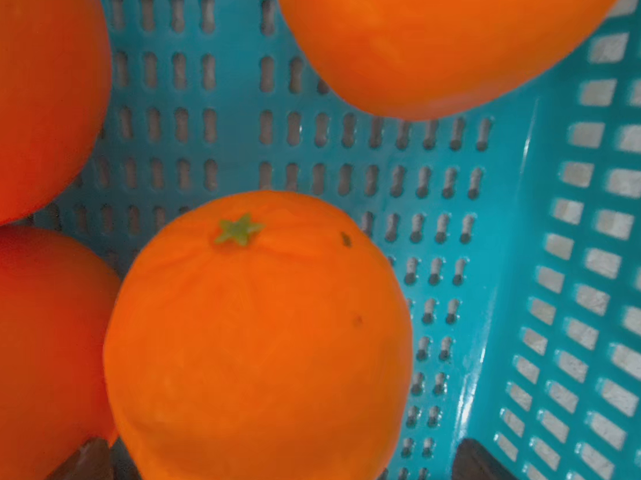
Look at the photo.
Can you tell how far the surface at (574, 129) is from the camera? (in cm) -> About 13.6cm.
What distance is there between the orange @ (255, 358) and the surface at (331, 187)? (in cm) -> About 7.9cm.
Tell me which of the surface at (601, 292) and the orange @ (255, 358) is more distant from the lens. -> The surface at (601, 292).
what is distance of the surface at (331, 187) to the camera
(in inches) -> About 5.6in.
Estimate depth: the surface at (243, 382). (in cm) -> About 7.6cm.
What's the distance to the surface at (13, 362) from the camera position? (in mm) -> About 86mm.
